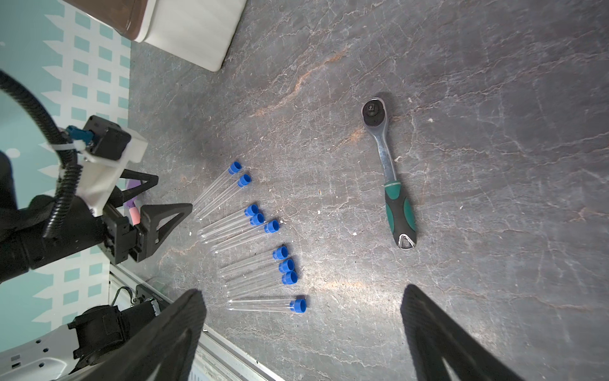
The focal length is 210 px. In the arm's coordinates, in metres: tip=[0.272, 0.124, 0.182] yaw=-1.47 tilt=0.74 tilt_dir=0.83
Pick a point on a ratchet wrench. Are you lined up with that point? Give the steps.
Ratchet wrench: pixel (391, 185)
Spot straight below the gripper: (380, 241)
Error right in the image ≈ 0.015 m
Error up in the image ≈ 0.059 m
Image right, in the arm's axes = (cos(yaw), sin(yaw)) = (cos(-1.47), sin(-1.47)) = (0.101, -0.995)
Image up, in the arm's axes = (-sin(yaw), cos(yaw)) = (0.995, 0.101)
Move = error right × image right + error up × image up = 0.015 × (0.101, -0.995) + 0.059 × (0.995, 0.101) = (0.060, -0.009) m
Goal = tip + move = (0.272, 0.124) + (0.060, -0.009) = (0.332, 0.115) m
Length of the move = √(0.060² + (-0.009)²) = 0.061 m
Lined up (within 0.02 m)? 0.061 ≥ 0.02, so no
